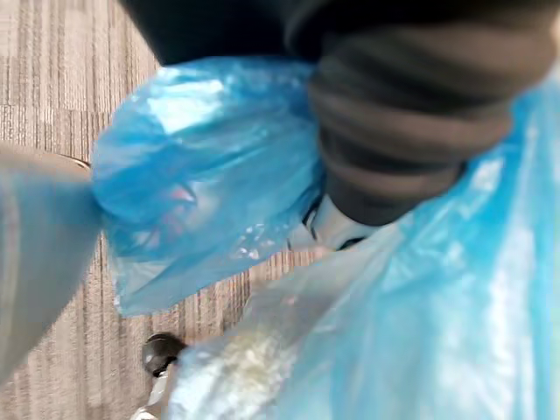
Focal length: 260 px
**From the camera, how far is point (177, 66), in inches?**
Close to 2.7 in.

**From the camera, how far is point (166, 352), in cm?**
Approximately 47.0 cm.

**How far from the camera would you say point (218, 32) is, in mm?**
61 mm.

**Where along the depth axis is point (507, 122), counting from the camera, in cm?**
About 5.7 cm from the camera.

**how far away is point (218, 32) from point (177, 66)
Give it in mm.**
Best guess: 16 mm.

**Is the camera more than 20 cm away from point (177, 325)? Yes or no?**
Yes

